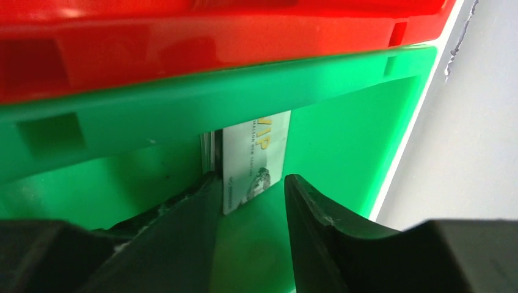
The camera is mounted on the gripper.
Is 40 mm more than the distance from the fingertips to the white credit card at (254,138)? (Y/N)
Answer:
Y
